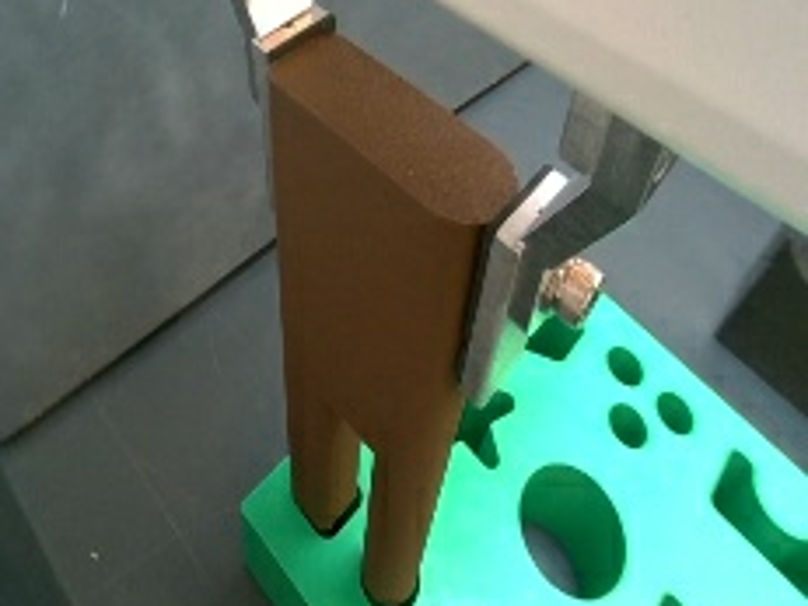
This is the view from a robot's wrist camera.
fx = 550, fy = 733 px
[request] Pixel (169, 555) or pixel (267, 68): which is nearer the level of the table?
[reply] Pixel (169, 555).
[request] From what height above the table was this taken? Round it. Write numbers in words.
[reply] Twenty-eight centimetres.
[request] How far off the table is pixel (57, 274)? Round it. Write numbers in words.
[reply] Five centimetres.
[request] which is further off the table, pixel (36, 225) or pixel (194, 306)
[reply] Pixel (36, 225).
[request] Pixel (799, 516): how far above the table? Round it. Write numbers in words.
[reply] Five centimetres.
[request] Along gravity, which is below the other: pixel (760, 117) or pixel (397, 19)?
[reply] Pixel (397, 19).
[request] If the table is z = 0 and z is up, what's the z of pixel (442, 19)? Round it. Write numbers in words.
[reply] Six centimetres.
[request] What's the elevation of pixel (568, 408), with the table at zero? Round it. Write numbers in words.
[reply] Five centimetres.
